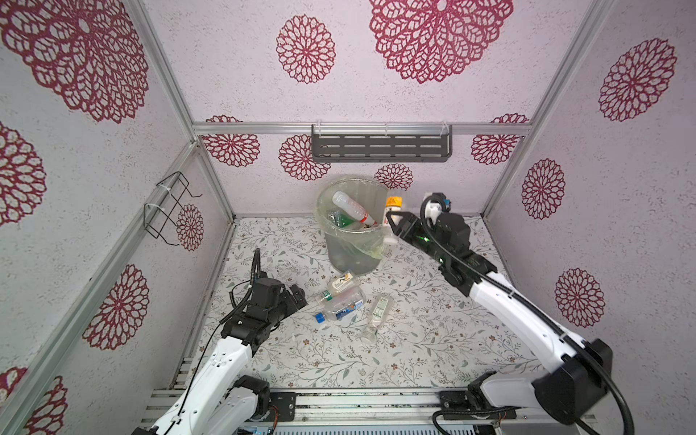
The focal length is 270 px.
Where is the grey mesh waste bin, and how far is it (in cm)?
(348, 259), 103.3 cm
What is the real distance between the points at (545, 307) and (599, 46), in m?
0.775
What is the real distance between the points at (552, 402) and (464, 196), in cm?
93.1
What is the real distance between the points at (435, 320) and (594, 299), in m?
0.433
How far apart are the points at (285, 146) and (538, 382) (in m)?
0.991
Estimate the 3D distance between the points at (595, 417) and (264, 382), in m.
0.899
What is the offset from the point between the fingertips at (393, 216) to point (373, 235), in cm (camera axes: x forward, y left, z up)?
6.1, 5.1, -5.0
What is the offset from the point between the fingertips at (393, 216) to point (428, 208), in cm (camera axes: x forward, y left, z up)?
-8.0, -7.1, 1.2
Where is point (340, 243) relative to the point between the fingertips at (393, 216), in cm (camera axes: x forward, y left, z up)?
15.9, 15.1, -7.7
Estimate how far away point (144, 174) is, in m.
0.747
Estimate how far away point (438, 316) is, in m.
0.928
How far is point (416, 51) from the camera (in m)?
0.787
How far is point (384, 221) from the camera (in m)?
0.726
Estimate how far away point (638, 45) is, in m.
0.626
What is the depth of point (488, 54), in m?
0.797
